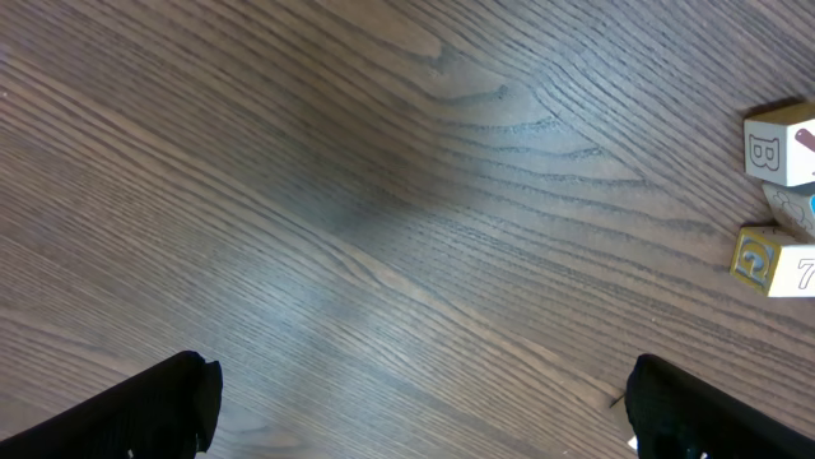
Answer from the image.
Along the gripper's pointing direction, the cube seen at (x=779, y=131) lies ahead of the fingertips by 12.3 centimetres.
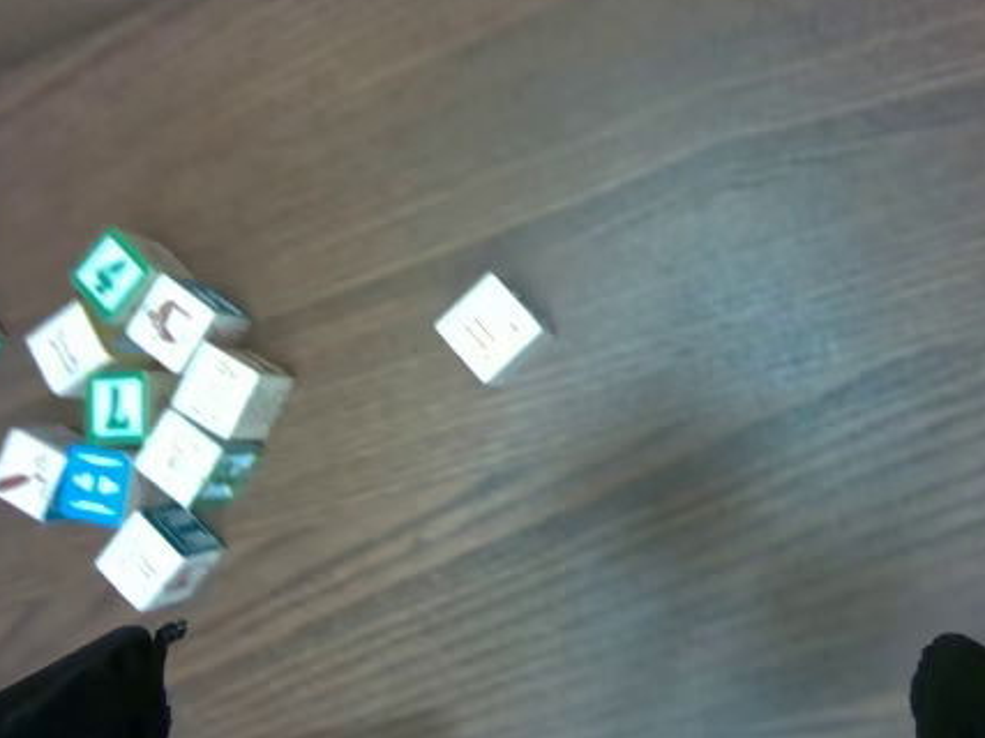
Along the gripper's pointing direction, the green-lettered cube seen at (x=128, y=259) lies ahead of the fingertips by 23.1 centimetres.
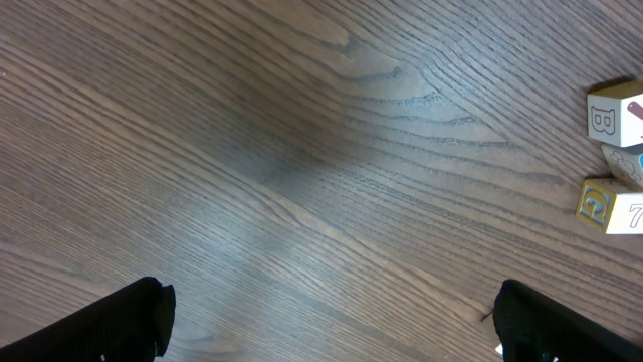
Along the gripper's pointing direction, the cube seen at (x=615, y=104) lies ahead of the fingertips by 12.3 centimetres.
